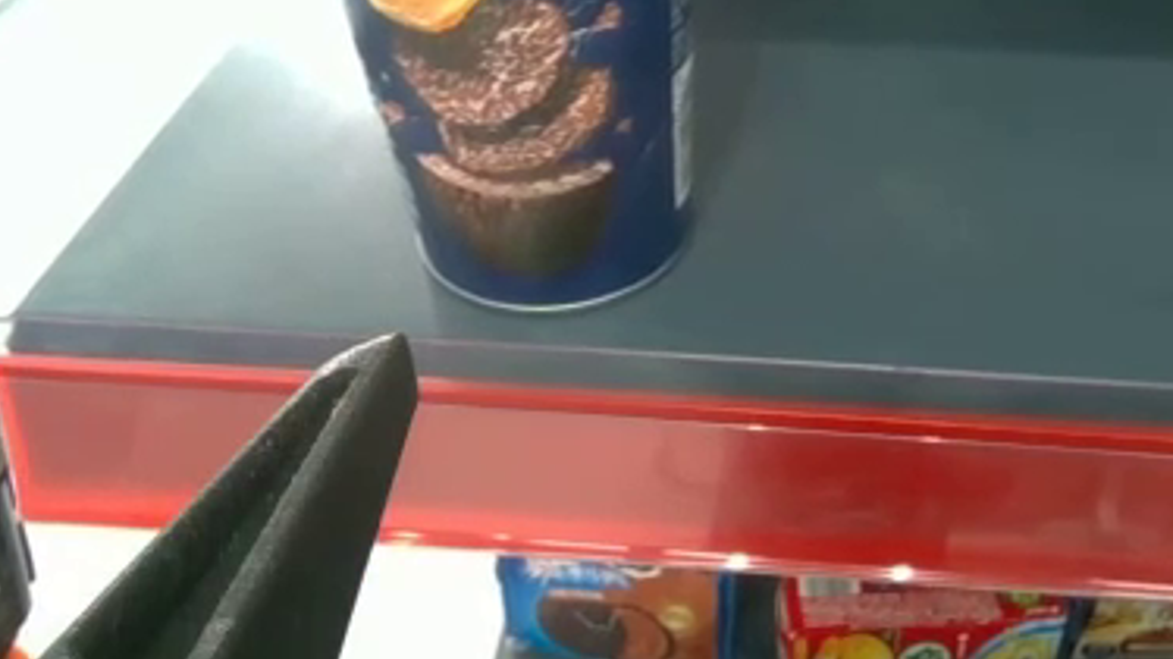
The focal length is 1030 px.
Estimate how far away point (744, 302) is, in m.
0.224
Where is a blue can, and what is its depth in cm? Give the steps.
Position in the image: (525, 67)
Edge pixels: (371, 86), (682, 86)
Size in the image = 682 - 371 = 311 px
Real size: about 6.0 cm
Depth = focal length * real size / size in the image = 1030 * 6.0 / 311 = 19.9 cm
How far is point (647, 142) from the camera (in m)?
0.206
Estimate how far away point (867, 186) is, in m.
0.251
